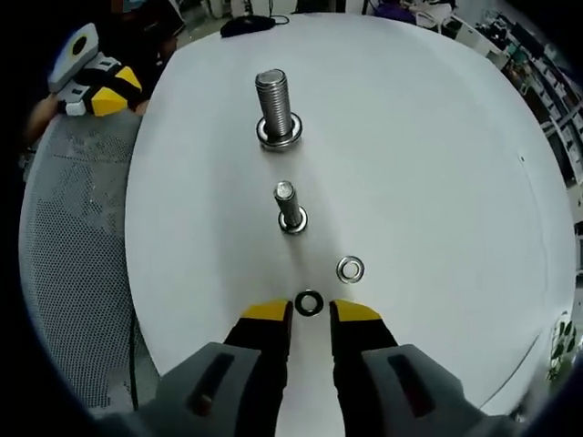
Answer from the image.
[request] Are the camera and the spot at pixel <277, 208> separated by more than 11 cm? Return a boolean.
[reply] true
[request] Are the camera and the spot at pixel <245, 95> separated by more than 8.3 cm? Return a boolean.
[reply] true
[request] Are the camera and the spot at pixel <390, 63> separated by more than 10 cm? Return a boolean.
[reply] true
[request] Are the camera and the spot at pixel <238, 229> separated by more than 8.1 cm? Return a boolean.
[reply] true
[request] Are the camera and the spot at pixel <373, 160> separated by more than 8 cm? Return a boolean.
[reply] true
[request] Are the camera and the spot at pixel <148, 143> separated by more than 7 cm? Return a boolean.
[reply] true
